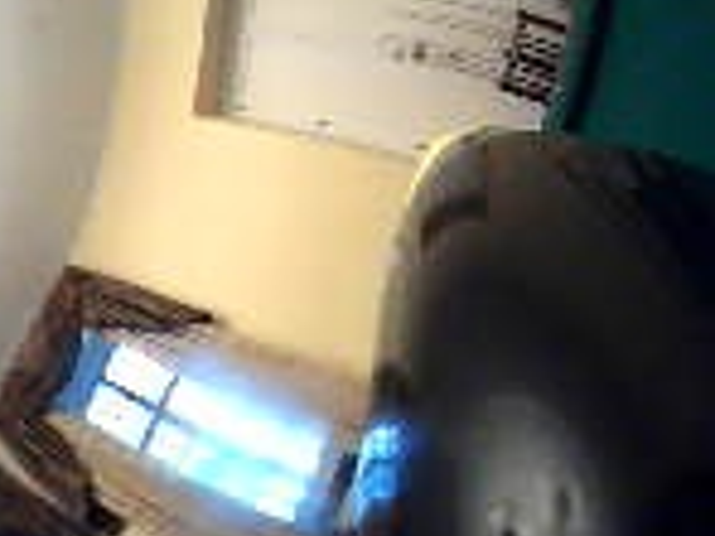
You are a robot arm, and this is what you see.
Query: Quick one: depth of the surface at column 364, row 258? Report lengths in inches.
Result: I'd estimate 100.4 inches.
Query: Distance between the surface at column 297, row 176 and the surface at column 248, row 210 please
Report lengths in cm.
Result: Approximately 44.0 centimetres.
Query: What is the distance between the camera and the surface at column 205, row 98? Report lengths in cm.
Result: That's 270.0 centimetres.
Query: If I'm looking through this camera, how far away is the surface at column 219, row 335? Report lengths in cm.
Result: Approximately 252.4 centimetres.
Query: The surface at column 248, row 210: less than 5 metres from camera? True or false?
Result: true
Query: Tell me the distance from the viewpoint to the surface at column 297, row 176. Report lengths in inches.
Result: Looks like 103.5 inches.
